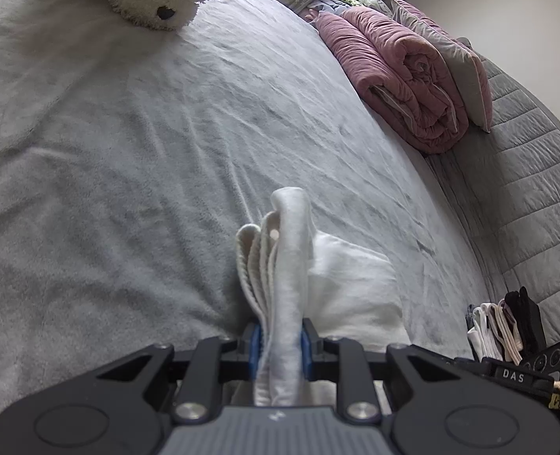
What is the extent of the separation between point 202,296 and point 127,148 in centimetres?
9.6

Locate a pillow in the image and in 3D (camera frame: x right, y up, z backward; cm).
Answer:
(461, 61), at (57.9, 55.1, -70.3)

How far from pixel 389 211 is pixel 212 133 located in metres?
0.293

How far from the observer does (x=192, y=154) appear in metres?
0.187

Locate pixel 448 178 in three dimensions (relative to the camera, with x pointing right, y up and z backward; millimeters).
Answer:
(636, 198, -975)

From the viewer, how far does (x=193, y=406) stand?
5.8 cm

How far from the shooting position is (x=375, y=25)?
0.821 m

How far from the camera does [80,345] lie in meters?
0.088

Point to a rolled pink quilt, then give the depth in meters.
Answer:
[406,81], 0.802 meters

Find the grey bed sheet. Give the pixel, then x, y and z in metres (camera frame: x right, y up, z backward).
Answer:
(123, 175), at (-0.083, 0.029, -0.140)

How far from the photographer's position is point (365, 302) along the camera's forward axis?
0.194 metres

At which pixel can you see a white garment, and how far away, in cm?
(343,278), 19.2 cm

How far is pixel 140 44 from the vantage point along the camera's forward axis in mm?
210

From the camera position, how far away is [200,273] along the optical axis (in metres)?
0.146

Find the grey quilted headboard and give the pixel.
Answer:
(536, 199)

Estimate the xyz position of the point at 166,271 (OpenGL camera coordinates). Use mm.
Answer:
(-55, -20, -134)

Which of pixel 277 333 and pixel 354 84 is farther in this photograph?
pixel 354 84

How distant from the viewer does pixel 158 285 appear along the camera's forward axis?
0.126 m

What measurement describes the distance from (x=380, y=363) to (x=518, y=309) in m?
0.507

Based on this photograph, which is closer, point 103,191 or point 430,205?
point 103,191

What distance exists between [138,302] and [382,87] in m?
0.905

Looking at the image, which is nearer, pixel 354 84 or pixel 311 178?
pixel 311 178
